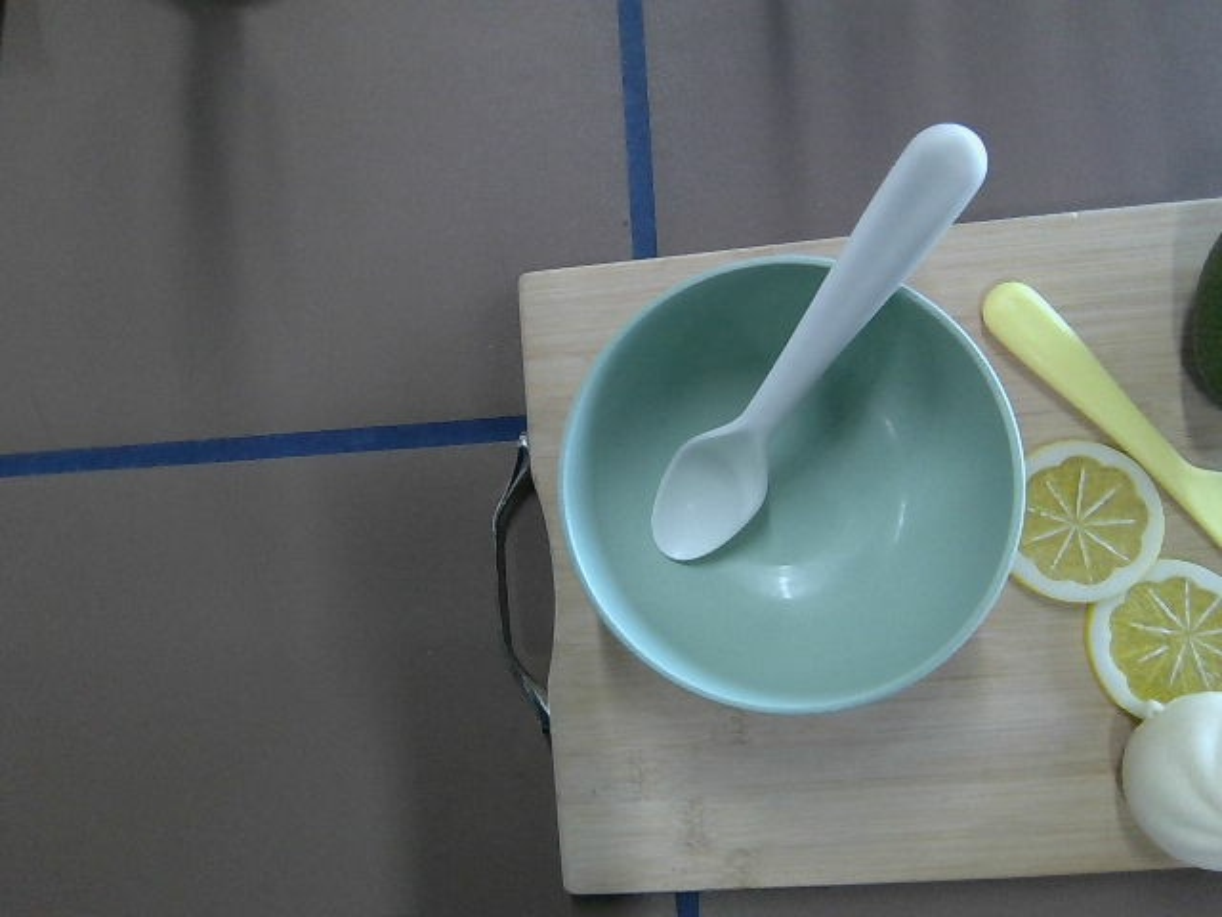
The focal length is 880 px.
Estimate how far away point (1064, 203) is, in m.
0.343
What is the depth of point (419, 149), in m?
0.370
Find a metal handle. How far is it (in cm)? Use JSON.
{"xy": [520, 488], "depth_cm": 35.8}
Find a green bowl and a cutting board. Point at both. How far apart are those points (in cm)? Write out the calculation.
Green bowl: pixel (867, 568), depth ~ 30.0 cm
Cutting board: pixel (978, 774), depth ~ 32.2 cm
Gap across the image ~ 9.1 cm
Depth gap = 32.2 - 30.0 = 2.2 cm
Straight-line distance = sqrt(gap across the image**2 + depth gap**2) = sqrt(9.1**2 + 2.2**2) = 9.4 cm
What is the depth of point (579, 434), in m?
0.278
